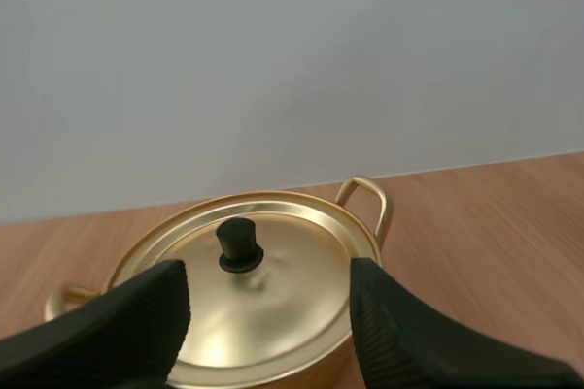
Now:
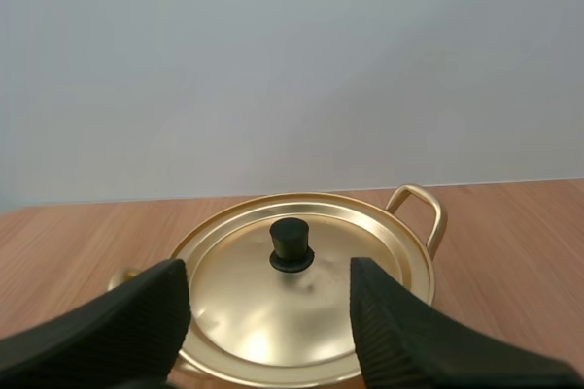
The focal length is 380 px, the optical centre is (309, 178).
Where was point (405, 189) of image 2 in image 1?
[352, 181]
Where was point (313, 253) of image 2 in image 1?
[262, 251]
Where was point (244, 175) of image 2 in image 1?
[197, 178]
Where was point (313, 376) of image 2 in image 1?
[269, 372]
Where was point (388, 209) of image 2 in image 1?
[337, 201]
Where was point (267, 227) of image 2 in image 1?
[215, 229]
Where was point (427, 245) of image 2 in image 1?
[375, 235]
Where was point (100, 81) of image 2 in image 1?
[33, 90]
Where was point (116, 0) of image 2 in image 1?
[41, 4]
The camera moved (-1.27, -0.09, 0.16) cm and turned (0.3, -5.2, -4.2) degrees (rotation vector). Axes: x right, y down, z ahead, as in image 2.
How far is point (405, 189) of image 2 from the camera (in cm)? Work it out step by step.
Match in image 1: (352, 181)
Lens distortion: small
With the camera's turn undone = (352, 181) rotated by (-0.3, 5.2, 4.2) degrees = (387, 188)
Shift in x = 387 - 405 = -18 px
Pixels from centre = 387 - 309 = 78 px
Depth = (focal length * move right - pixels from centre * move ahead) / shift = (380 * (-1.27) - 78 * 0.16) / (-18) = (-482.6 - 12.48) / (-18) = -495.08 / (-18) = 27.5 cm
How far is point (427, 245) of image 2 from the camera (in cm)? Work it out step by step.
Match in image 1: (375, 235)
Lens distortion: small
With the camera's turn undone = (375, 235) rotated by (-0.3, 5.2, 4.2) degrees = (407, 244)
Shift in x = 407 - 427 = -20 px
Pixels from centre = 407 - 309 = 98 px
Depth = (focal length * move right - pixels from centre * move ahead) / shift = (380 * (-1.27) - 98 * 0.16) / (-20) = (-482.6 - 15.68) / (-20) = -498.28 / (-20) = 24.9 cm
